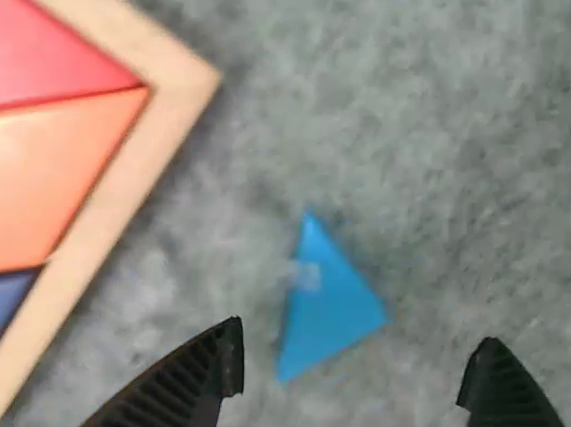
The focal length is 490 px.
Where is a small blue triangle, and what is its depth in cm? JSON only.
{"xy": [326, 301], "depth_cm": 12.4}
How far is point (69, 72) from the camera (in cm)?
9.6
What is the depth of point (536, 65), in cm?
10.8
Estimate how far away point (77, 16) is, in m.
0.093
